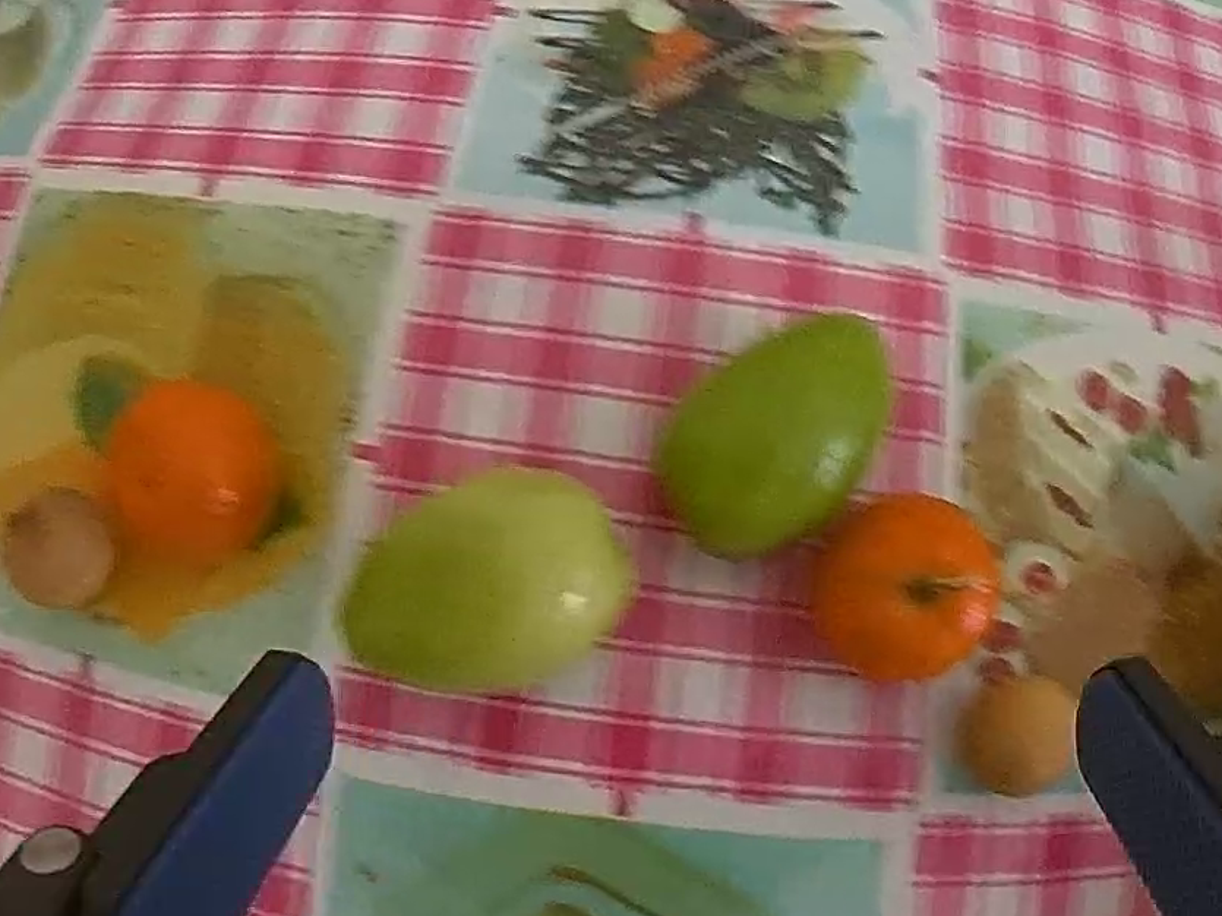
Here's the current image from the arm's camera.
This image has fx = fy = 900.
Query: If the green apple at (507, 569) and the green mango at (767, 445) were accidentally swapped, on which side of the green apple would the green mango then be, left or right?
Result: left
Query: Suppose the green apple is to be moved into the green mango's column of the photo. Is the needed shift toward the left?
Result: no
